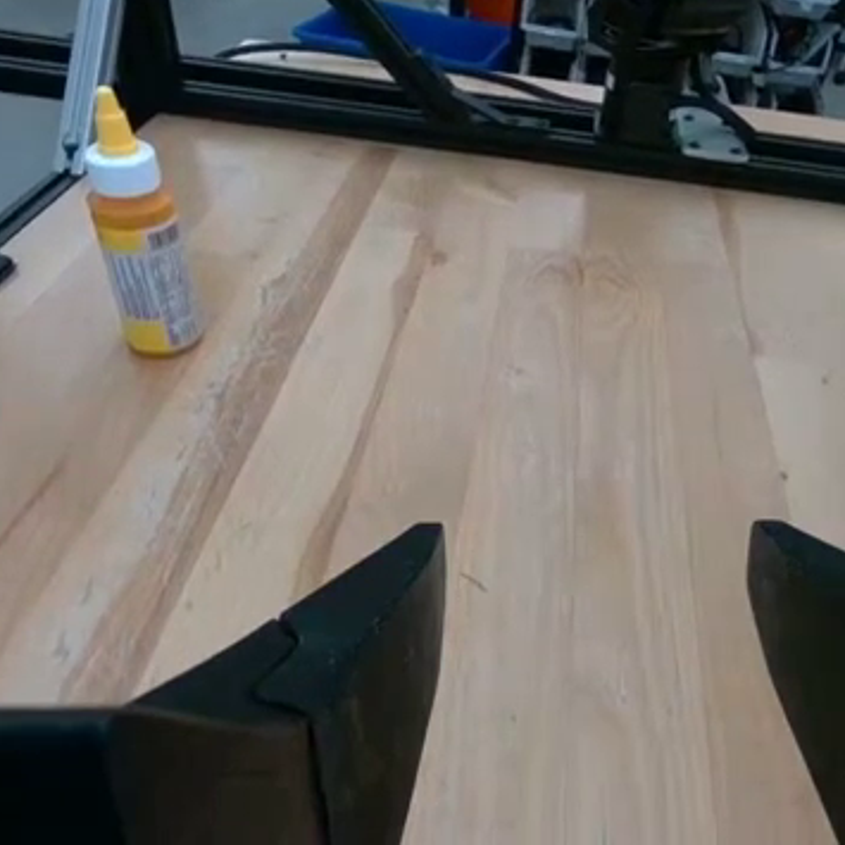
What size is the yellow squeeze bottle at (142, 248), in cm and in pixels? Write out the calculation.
True size ≈ 11.7 cm
Edges: (99, 86), (171, 353)
Apparent size = sqrt((171 - 99)^2 + (353 - 86)^2) = 277 px
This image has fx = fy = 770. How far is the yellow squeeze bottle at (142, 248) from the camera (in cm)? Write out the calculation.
Distance = focal length * true size / apparent size = 770 * 11.7 / 277 = 32.5 cm
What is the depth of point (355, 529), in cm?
30.4
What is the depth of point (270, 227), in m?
0.468
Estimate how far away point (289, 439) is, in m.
0.337
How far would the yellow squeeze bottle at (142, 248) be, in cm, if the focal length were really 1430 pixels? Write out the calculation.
Distance = focal length * true size / apparent size = 1430 * 11.7 / 277 = 60.4 cm
